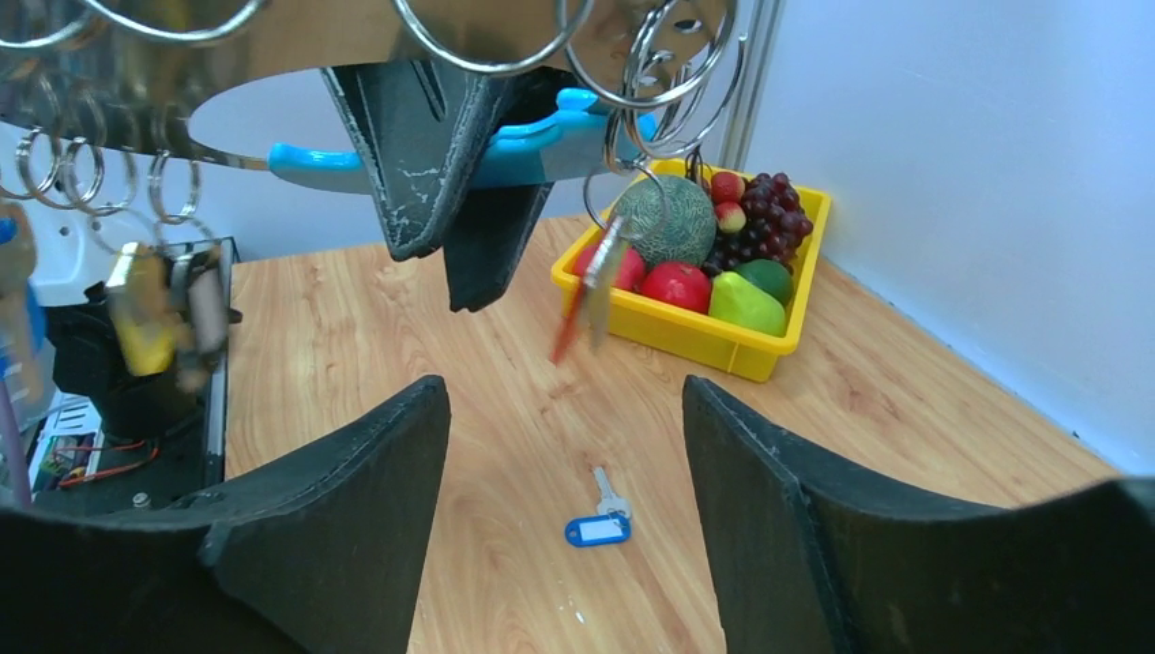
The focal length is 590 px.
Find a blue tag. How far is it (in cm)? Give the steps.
Position in the image: (604, 530)
Endpoints: (565, 534), (630, 526)
Apparent size = sqrt((630 - 565)^2 + (534 - 526)^2) = 65 px
Actual size: about 4.8 cm
Distance = focal length * actual size / apparent size = 590 * 4.8 / 65 = 43.6 cm
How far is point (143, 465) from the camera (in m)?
0.440
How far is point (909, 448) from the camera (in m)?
0.513
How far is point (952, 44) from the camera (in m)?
0.601
